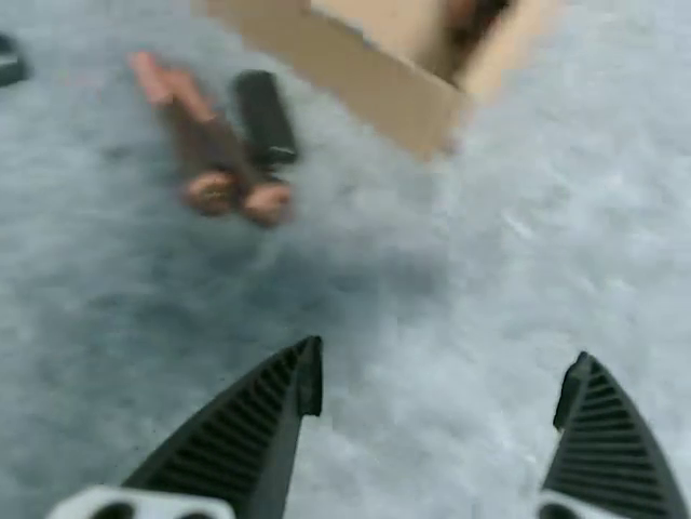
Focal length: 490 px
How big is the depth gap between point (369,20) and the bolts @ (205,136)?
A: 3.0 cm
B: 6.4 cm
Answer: A
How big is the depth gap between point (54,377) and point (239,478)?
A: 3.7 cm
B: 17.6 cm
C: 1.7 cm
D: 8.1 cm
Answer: D
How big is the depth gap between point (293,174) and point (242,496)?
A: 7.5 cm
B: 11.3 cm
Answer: B
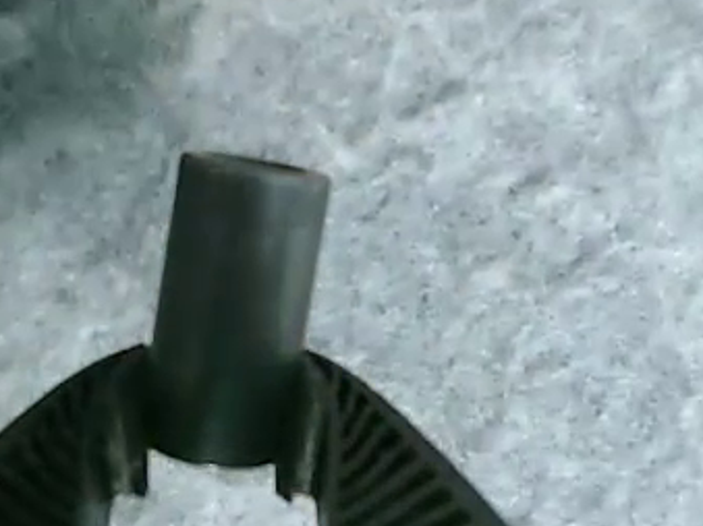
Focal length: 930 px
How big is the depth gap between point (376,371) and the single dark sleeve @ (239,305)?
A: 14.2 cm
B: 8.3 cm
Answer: B
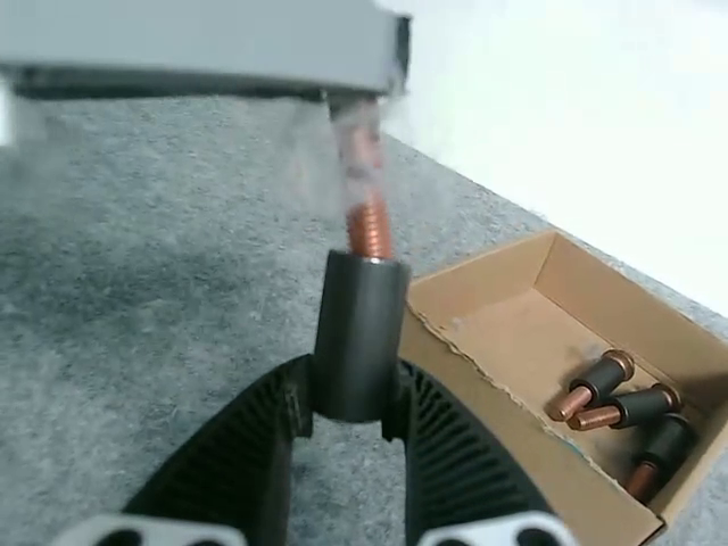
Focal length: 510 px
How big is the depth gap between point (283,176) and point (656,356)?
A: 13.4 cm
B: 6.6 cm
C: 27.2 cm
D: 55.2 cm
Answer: A
